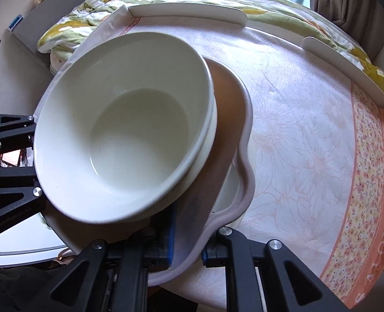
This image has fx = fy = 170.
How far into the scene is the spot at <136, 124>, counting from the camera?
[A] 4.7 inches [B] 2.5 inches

A

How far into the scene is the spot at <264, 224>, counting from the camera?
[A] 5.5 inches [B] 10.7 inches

A

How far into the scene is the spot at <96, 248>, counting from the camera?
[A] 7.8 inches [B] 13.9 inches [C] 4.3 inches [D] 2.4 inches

D

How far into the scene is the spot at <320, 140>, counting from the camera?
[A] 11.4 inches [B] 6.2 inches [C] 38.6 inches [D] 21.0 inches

B

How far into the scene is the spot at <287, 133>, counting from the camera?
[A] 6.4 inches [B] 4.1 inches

A

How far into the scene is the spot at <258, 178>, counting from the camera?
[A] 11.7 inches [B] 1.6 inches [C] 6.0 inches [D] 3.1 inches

C

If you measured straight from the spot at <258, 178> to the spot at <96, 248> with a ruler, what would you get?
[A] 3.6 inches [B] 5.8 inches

B

